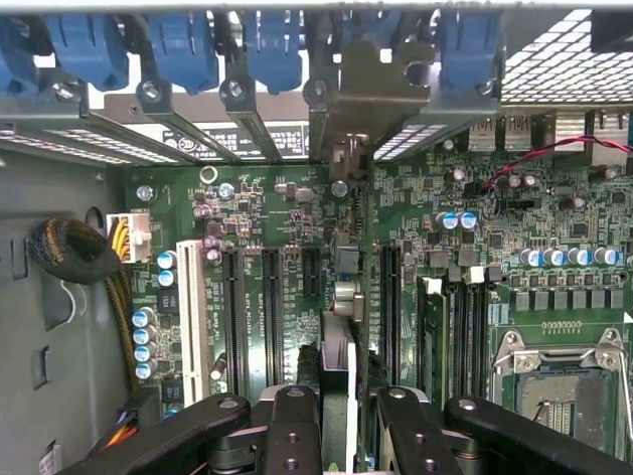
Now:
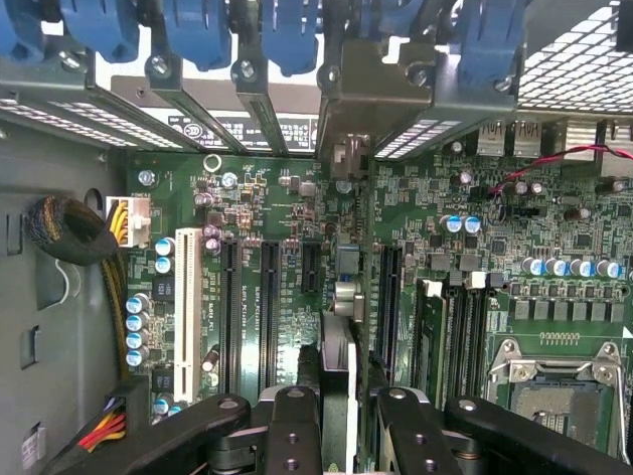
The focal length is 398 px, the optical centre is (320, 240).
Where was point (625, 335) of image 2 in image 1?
[626, 320]
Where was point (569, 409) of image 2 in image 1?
[574, 396]
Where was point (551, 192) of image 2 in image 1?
[545, 183]
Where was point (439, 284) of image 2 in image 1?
[438, 281]
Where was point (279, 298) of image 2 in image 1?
[282, 303]
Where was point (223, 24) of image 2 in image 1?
[209, 48]
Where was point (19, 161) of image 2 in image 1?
[19, 187]
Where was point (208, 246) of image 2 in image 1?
[209, 256]
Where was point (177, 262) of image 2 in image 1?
[180, 274]
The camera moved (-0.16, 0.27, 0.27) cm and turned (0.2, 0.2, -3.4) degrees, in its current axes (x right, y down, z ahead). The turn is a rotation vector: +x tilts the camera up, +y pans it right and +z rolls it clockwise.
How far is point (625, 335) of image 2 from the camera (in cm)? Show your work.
Same point in image 1: (626, 320)
Lens distortion: small
With the camera's turn undone = (626, 320) rotated by (-0.2, -0.2, 3.4) degrees = (619, 339)
Disparity in x = 619 − 625 = -6 px, too small to triangulate
Depth by eye ≈ 21.4 cm
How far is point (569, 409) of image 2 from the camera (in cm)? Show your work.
Same point in image 1: (574, 396)
Lens distortion: small
With the camera's turn undone = (574, 396) rotated by (-0.2, -0.2, 3.4) degrees = (563, 412)
Disparity in x = 563 − 569 = -6 px, too small to triangulate
Depth by eye ≈ 21.4 cm
